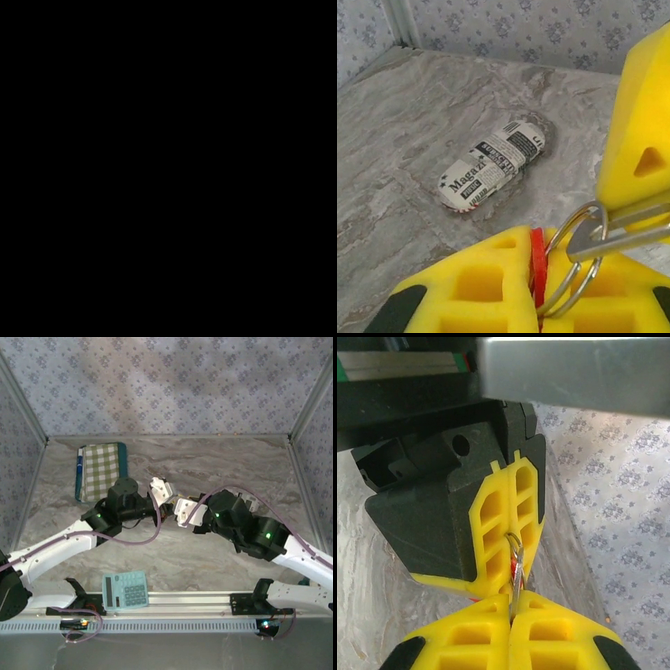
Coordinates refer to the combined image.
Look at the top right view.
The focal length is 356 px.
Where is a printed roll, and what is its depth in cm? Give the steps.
Location: (495, 166)
Opposite edges: (444, 202), (537, 126)
Size in the image = √((537 − 444)² + (202 − 126)²) = 120 px
Real size ≈ 15.9 cm
Distance from the camera = focal length × real size / size in the image = 356 × 15.9 / 120 = 47.2 cm
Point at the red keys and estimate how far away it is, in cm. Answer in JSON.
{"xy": [535, 260], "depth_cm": 7.2}
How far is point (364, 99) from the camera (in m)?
0.629
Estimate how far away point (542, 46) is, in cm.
73.9
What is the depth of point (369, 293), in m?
0.361
